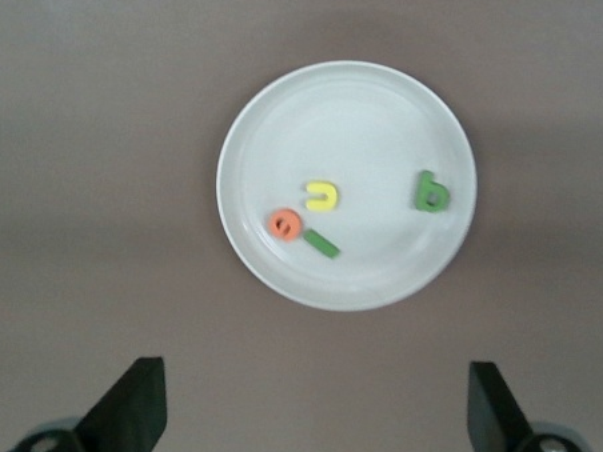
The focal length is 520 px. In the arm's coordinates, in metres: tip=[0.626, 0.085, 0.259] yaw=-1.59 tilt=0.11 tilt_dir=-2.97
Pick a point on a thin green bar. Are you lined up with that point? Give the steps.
Thin green bar: at (320, 243)
Spot straight below the gripper: (331, 188)
Offset right in the image ≈ -0.010 m
Offset up in the image ≈ -0.047 m
Image right, in the arm's axes = (cos(yaw), sin(yaw)) = (cos(-1.59), sin(-1.59)) = (-0.019, -1.000)
Image up, in the arm's axes = (-sin(yaw), cos(yaw)) = (1.000, -0.019)
Move = offset right × image right + offset up × image up = -0.010 × (-0.019, -1.000) + (-0.047) × (1.000, -0.019) = (-0.047, 0.011) m
Target = tip + move = (0.626, 0.085) + (-0.047, 0.011) = (0.579, 0.096) m
Length of the move = √((-0.047)² + 0.011²) = 0.048 m
Lined up (within 0.02 m)? 0.048 ≥ 0.02, so no
